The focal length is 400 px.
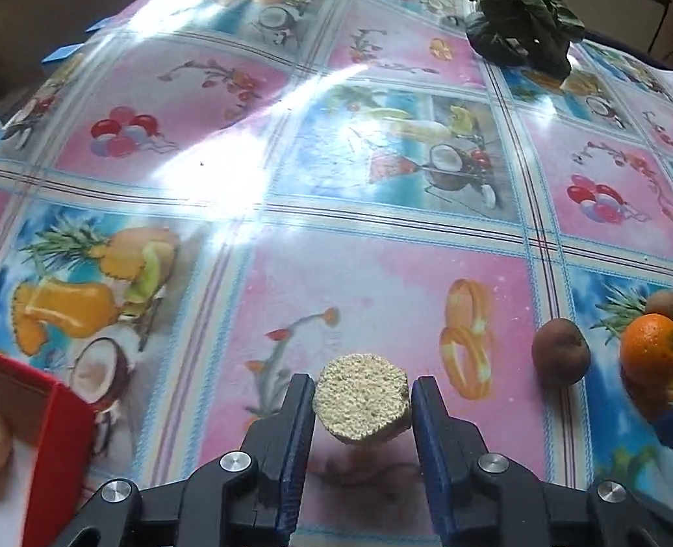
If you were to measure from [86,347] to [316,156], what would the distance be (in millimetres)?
152

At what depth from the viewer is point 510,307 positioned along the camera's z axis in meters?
0.16

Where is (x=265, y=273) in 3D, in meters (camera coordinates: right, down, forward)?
(-0.030, 0.000, 0.169)

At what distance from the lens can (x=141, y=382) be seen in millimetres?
139

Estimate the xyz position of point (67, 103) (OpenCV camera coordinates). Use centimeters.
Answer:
(-18.5, -11.8, 21.1)

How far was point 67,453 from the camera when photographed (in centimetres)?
10.3

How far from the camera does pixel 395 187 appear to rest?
7.93 inches

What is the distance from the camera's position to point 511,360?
147mm

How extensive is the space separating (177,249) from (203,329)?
46 millimetres

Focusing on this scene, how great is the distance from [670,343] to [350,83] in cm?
25.3

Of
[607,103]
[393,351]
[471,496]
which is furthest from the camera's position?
[607,103]

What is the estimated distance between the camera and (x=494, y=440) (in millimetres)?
128

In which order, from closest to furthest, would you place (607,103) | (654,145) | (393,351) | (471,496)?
(471,496), (393,351), (654,145), (607,103)

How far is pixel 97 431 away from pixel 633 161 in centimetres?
37.0

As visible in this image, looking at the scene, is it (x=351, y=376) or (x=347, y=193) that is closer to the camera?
(x=351, y=376)

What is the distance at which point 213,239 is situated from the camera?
180 millimetres

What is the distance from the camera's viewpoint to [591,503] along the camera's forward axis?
0.06 meters

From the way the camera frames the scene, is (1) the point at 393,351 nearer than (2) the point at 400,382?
No

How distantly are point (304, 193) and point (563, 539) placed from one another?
0.18 metres

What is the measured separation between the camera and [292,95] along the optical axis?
0.836 feet

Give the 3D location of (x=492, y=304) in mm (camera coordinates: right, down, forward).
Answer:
(66, 13, 161)

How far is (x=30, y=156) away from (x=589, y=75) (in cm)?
50.6

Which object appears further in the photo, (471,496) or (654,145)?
(654,145)
